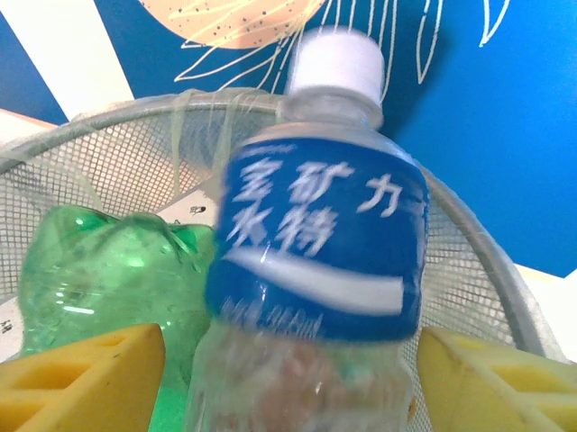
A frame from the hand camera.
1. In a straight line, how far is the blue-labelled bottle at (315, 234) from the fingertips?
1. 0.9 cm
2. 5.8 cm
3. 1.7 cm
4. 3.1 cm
4.
